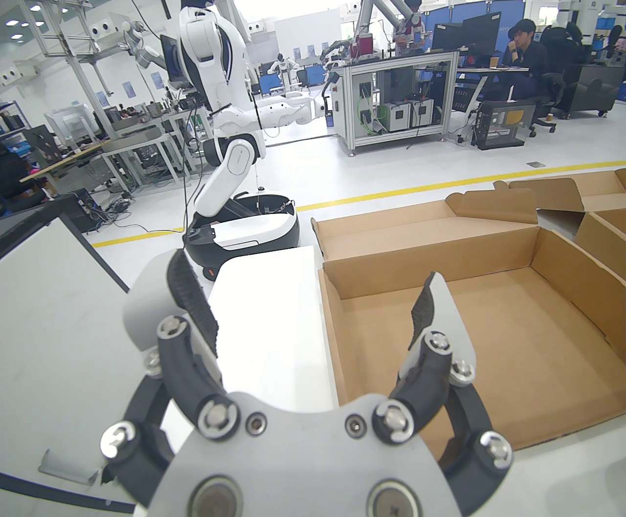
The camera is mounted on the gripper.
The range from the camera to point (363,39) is 2.4 metres.
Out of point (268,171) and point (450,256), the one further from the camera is point (268,171).
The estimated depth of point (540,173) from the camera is 1.9 metres.
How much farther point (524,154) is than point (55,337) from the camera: 1.8 metres.
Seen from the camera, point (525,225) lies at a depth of 0.3 metres.
